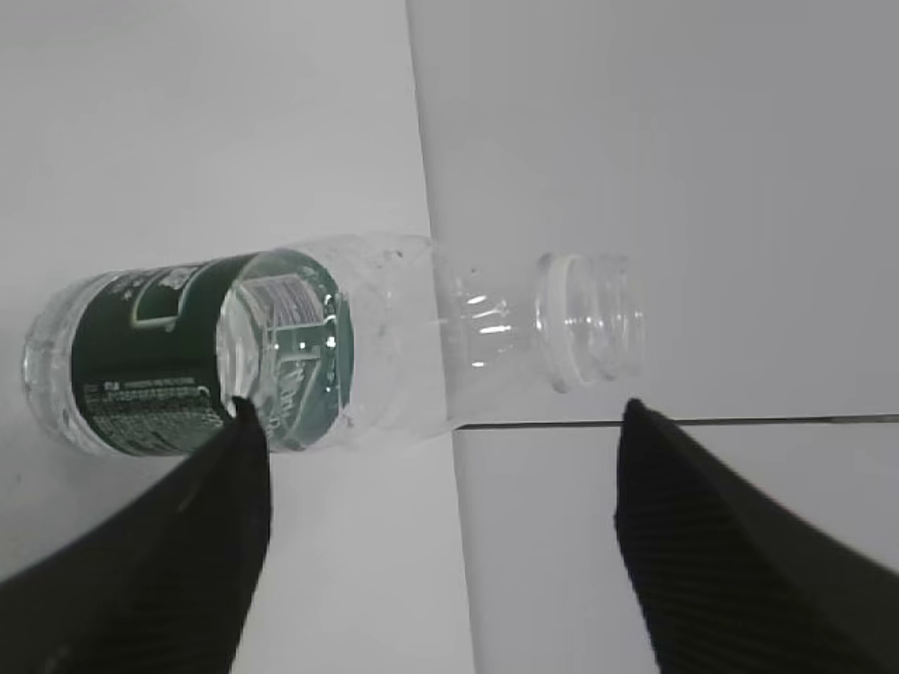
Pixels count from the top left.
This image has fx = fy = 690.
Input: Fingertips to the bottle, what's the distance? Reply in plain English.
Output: Distance from the claw tips to the bottle is estimated at 2.7 inches.
